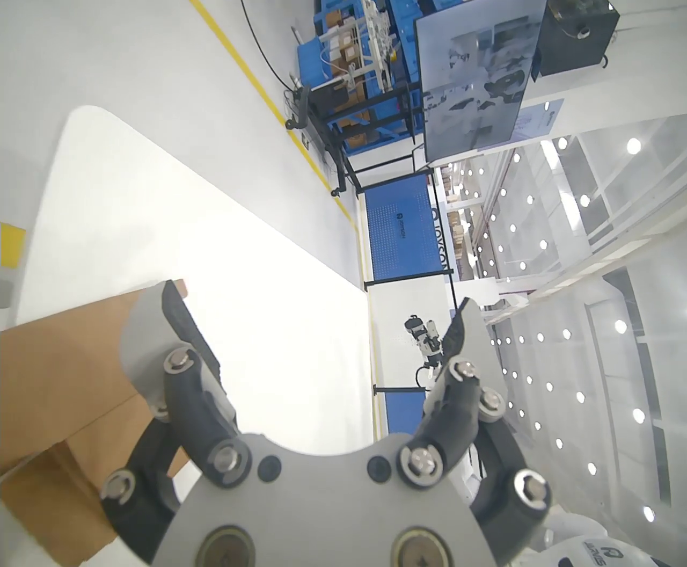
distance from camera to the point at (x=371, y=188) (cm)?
401.6 cm
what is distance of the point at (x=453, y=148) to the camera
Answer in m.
2.661 m
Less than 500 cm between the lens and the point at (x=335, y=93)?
yes
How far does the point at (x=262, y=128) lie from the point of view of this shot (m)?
1.637 m
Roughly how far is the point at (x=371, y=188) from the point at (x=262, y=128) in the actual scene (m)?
2.680 m
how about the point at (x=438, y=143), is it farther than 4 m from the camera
no
